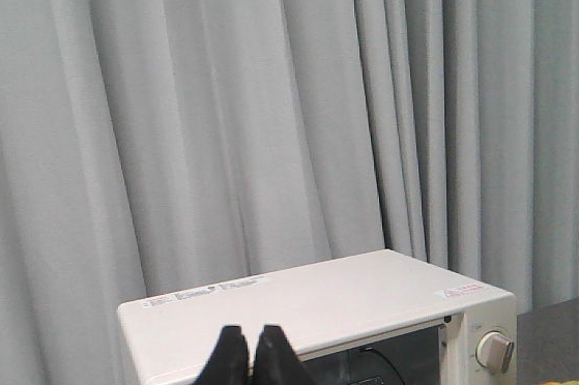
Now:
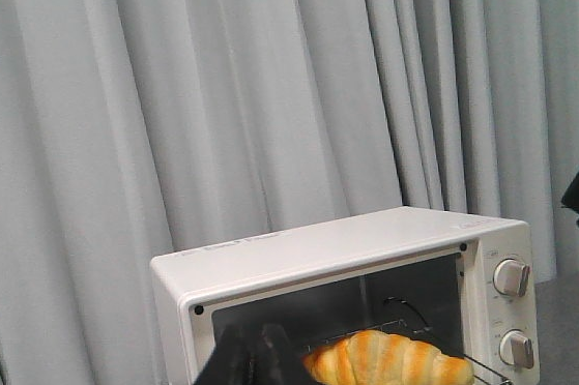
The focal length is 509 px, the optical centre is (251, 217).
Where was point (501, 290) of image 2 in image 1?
[484, 363]
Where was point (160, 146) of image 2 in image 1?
[133, 171]
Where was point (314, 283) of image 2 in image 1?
hidden
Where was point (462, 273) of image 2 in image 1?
[444, 344]
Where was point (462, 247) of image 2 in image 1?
[446, 319]
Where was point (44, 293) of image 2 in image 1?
[1, 328]
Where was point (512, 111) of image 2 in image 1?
[500, 141]
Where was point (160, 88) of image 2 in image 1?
[135, 109]
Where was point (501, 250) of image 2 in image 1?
[486, 323]
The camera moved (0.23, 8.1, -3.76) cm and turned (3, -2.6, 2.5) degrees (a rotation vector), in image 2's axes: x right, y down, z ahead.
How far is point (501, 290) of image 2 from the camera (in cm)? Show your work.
In image 1: (484, 363)
Lens distortion: small
With the camera's turn undone = (484, 363) rotated by (-3, 2.6, -2.5) degrees = (524, 385)
Parallax in y = 385 - 290 = 95 px
Pixels from centre = 385 - 217 = 168 px
Depth = (focal length × move down - pixels from centre × move ahead) / parallax = (509 × 8.1 - 168 × (-3.76)) / 95 = (4122.9 - (-631.68)) / 95 = 4754.58 / 95 = 50.0 cm
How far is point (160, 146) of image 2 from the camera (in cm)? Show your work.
In image 1: (133, 171)
Lens distortion: small
With the camera's turn undone = (133, 171) rotated by (-3, 2.6, -2.5) degrees = (156, 203)
Parallax in y = 203 - 146 = 57 px
Pixels from centre = 203 - 217 = -14 px
Depth = (focal length × move down - pixels from centre × move ahead) / parallax = (509 × 8.1 - (-14) × (-3.76)) / 57 = (4122.9 - 52.64) / 57 = 4070.26 / 57 = 71.4 cm
